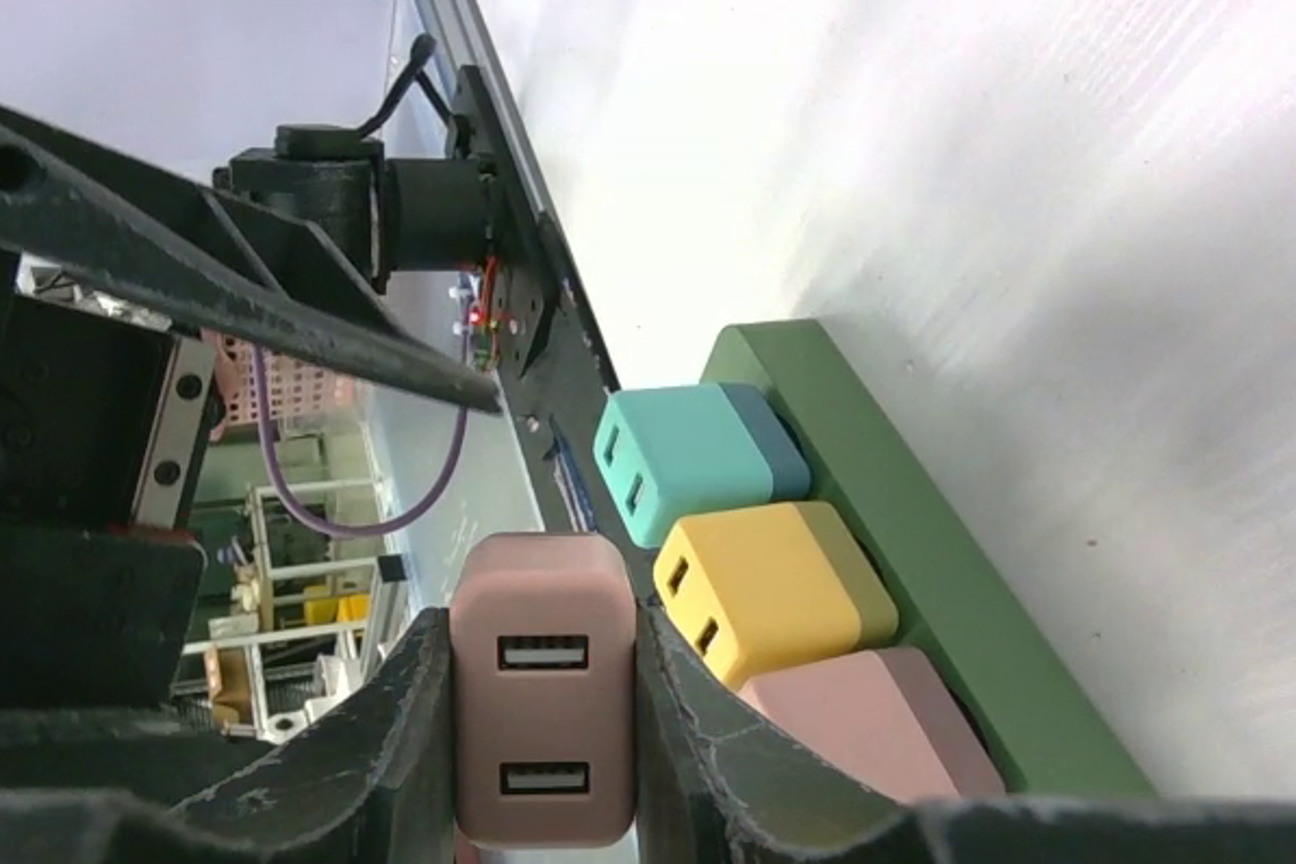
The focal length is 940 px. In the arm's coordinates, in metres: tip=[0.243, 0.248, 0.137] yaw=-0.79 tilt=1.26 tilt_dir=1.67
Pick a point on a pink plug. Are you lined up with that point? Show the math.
Pink plug: at (543, 723)
Spot straight below the gripper: (1126, 541)
Gap right in the picture ~ 0.022 m, ignoring height (the point only appears left of the landing spot because of the viewpoint)
Gap up in the picture ~ -0.005 m
Picture right, in the arm's axes = (cos(yaw), sin(yaw)) = (cos(-0.79), sin(-0.79)) = (0.704, -0.710)
Picture up, in the arm's axes = (-sin(yaw), cos(yaw)) = (0.710, 0.704)
Move = gap right * picture right + gap up * picture up = 0.022 * (0.704, -0.710) + (-0.005) * (0.710, 0.704) = (0.012, -0.019) m
Goal = tip + move = (0.243, 0.248) + (0.012, -0.019) = (0.255, 0.229) m
Length of the move = sqrt(0.012**2 + (-0.019)**2) = 0.022 m
Lined up (within 0.02 m)? 0.022 >= 0.02, so no
